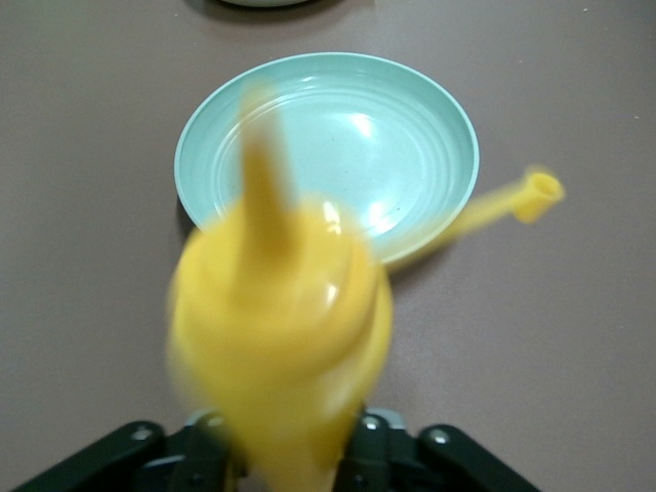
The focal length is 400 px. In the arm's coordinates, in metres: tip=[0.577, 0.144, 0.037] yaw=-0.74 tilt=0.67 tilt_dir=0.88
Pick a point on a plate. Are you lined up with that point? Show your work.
Plate: pixel (379, 140)
Spot straight below the gripper: (304, 392)
Gap right in the image ≈ 0.049 m
Gap up in the image ≈ 0.183 m
Image right, in the arm's axes = (cos(yaw), sin(yaw)) = (cos(-0.74), sin(-0.74)) = (0.738, -0.674)
Image up, in the arm's axes = (-sin(yaw), cos(yaw)) = (0.674, 0.738)
Move = gap right * image right + gap up * image up = 0.049 * (0.738, -0.674) + 0.183 * (0.674, 0.738) = (0.160, 0.102) m
New position = tip + move = (0.577, 0.144) + (0.160, 0.102) = (0.737, 0.246) m
Length of the move = sqrt(0.160^2 + 0.102^2) = 0.190 m
Lined up (within 0.02 m)? 0.190 >= 0.02, so no
